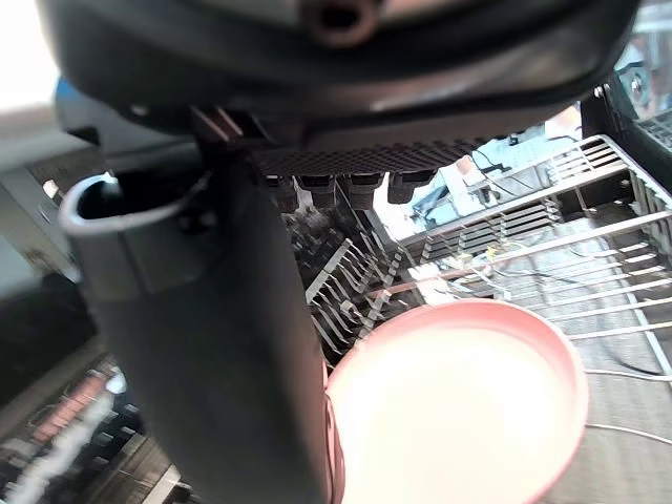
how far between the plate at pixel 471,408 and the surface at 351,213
Approx. 38.4 cm

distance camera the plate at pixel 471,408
Approx. 25.1 cm

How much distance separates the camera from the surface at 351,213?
Approx. 56.9 cm

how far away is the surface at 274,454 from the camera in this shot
Approx. 6.7 cm

